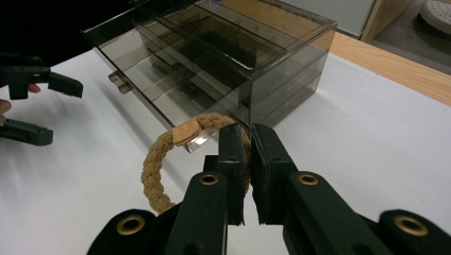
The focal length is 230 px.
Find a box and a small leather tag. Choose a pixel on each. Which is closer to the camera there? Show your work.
Box: at (224, 56), depth ≈ 21.9 cm
Small leather tag: at (186, 131), depth ≈ 10.2 cm
Comparison: 10.2 < 21.9
Answer: small leather tag
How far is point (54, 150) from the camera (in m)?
0.30
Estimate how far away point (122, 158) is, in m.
0.28
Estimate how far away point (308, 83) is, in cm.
28.7
